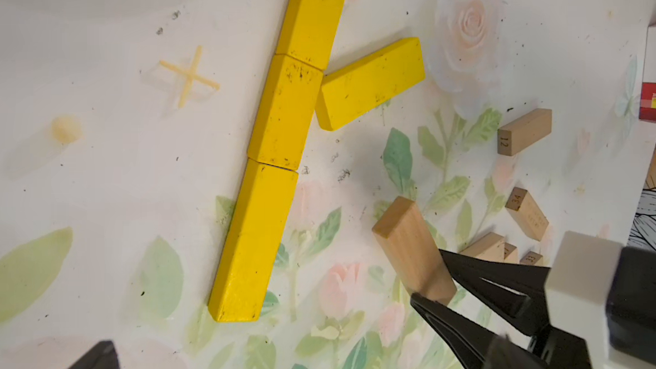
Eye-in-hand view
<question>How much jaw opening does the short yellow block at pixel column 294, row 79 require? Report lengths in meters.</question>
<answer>0.032 m</answer>
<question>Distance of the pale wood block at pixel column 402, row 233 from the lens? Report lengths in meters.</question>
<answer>0.229 m</answer>
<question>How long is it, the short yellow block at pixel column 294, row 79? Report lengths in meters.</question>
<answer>0.058 m</answer>
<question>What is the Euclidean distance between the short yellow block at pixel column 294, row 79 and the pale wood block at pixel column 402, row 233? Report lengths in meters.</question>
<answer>0.109 m</answer>
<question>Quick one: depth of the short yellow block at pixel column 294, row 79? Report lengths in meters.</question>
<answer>0.217 m</answer>
